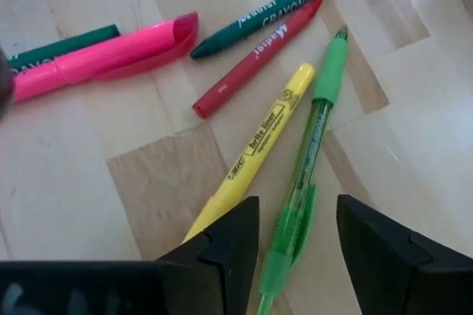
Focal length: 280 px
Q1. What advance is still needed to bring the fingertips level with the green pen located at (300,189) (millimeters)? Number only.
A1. 14

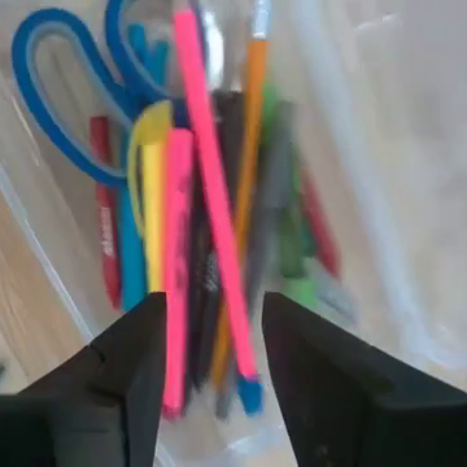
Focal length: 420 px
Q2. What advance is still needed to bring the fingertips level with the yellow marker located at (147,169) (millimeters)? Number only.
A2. 55

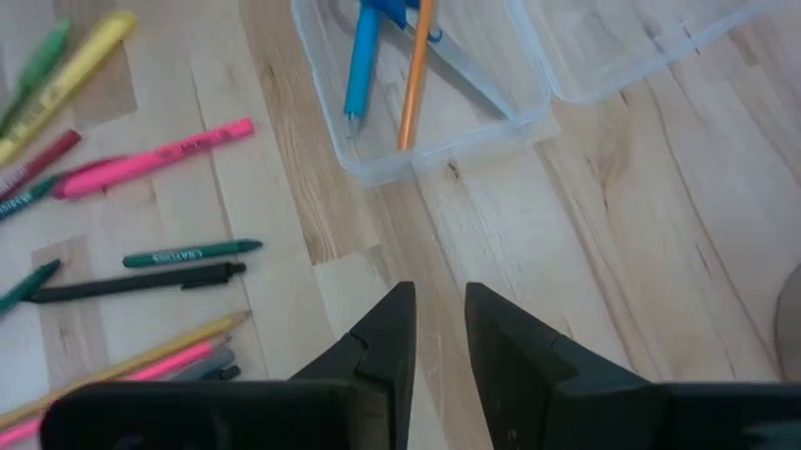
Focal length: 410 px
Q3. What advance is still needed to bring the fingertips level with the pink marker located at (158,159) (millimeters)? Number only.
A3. 169

